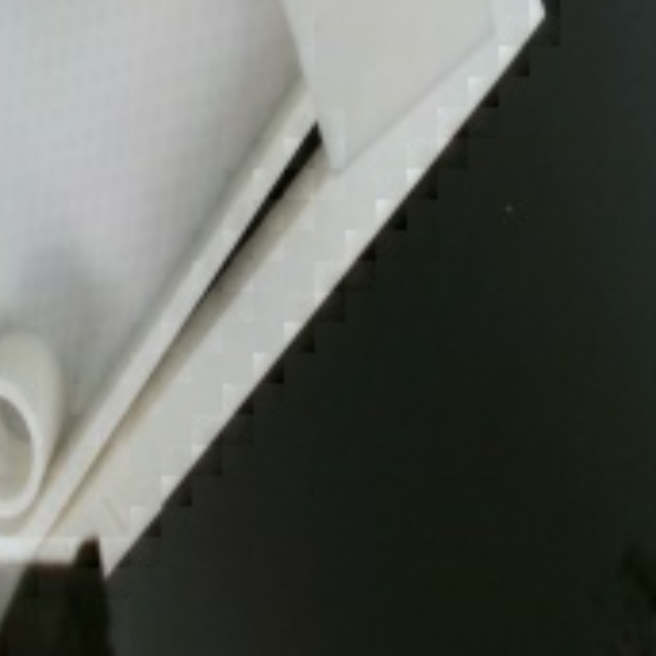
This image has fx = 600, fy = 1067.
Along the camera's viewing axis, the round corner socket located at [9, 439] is 10 in out.
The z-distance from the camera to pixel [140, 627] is 11 in.
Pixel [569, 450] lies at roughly 11 in from the camera.
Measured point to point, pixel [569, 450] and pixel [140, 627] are 8 in apart.
